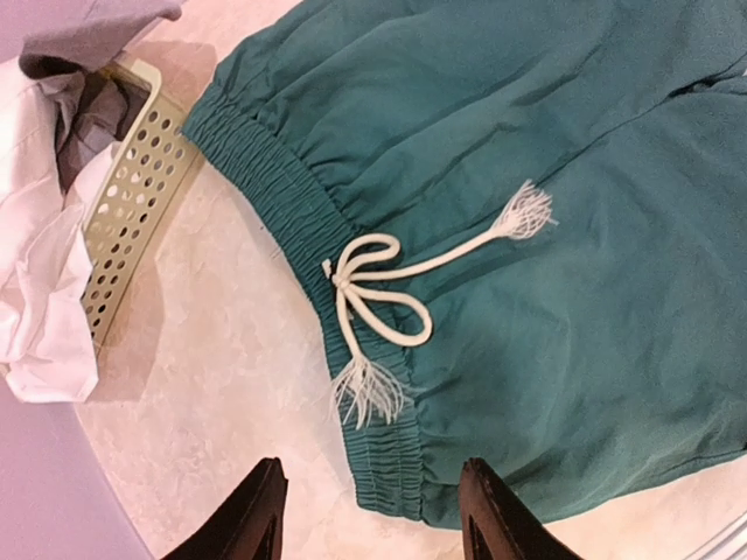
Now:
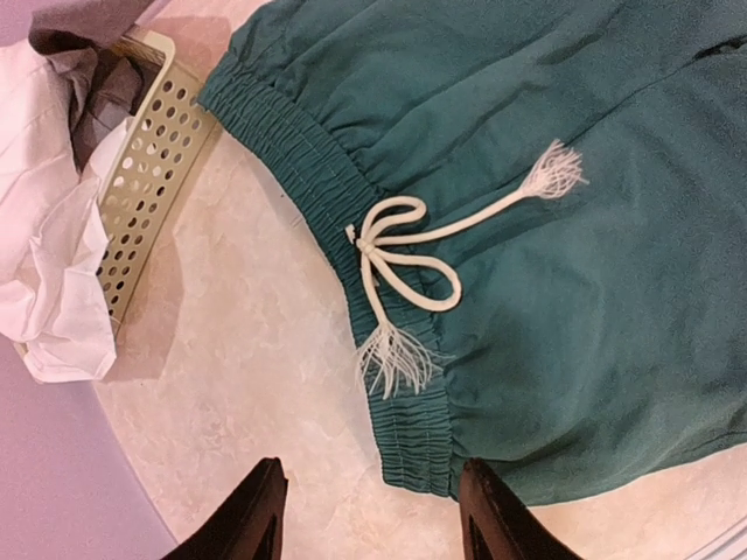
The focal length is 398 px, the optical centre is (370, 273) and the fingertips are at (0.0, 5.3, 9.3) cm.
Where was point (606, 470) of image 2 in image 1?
[574, 494]
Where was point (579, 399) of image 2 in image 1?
[546, 428]
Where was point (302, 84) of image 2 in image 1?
[284, 118]
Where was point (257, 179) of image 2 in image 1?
[238, 209]
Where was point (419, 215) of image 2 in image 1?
[393, 253]
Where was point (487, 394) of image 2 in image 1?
[457, 424]
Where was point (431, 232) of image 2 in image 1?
[404, 269]
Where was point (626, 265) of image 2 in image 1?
[594, 302]
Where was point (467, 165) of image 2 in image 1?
[441, 203]
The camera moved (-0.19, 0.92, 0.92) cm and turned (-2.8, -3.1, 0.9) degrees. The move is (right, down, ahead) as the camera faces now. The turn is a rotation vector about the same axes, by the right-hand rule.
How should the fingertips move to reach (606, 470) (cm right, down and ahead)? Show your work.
Match in image 1: (574, 494)
Lens distortion: too large to triangulate
Depth by eye ≈ 18.9 cm
Right of the camera ≈ 14.1 cm
Down from the camera ≈ 11.7 cm
Offset = (right, down, depth) − fingertips = (14.1, 11.7, 18.9) − (0.0, 5.3, 9.3) = (14.1, 6.4, 9.6) cm
Between the fingers? no
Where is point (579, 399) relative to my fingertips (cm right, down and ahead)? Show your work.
Match in image 1: (546, 428)
Lens distortion: too large to triangulate
Depth by eye ≈ 19.0 cm
Right of the camera ≈ 11.5 cm
Down from the camera ≈ 6.9 cm
Offset = (right, down, depth) − fingertips = (11.5, 6.9, 19.0) − (0.0, 5.3, 9.3) = (11.5, 1.6, 9.7) cm
Between the fingers? no
